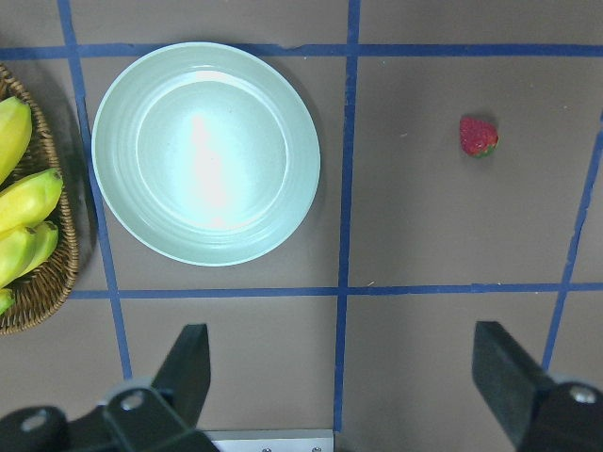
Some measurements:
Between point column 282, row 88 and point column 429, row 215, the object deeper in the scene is point column 429, row 215.
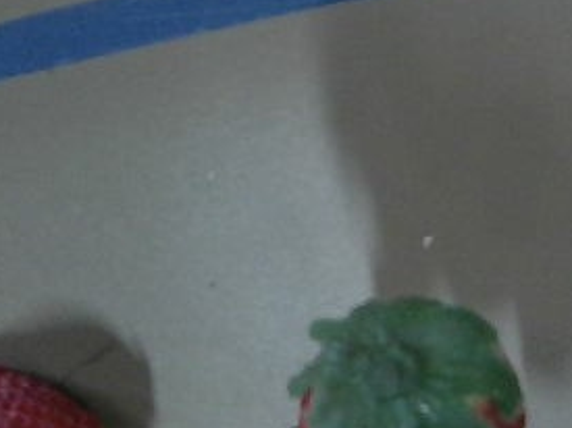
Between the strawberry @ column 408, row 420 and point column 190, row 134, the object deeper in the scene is point column 190, row 134.
